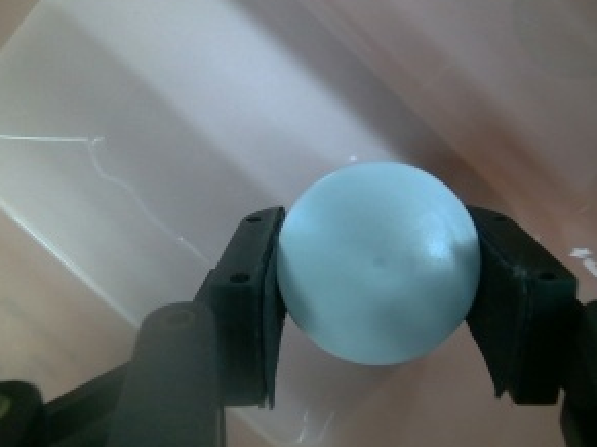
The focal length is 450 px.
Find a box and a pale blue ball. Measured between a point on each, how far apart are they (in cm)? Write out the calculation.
Box: pixel (134, 163), depth ≈ 17.7 cm
Pale blue ball: pixel (376, 263), depth ≈ 8.5 cm
Difference in the image plane ≈ 9.2 cm
Depth difference = 17.7 − 8.5 = 9.2 cm
Total distance = √(difference in the image plane² + depth difference²) = √(9.2² + 9.2²) = 13.0 cm
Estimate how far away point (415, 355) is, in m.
0.086
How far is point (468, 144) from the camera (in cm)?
17.0
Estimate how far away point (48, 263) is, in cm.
18.8
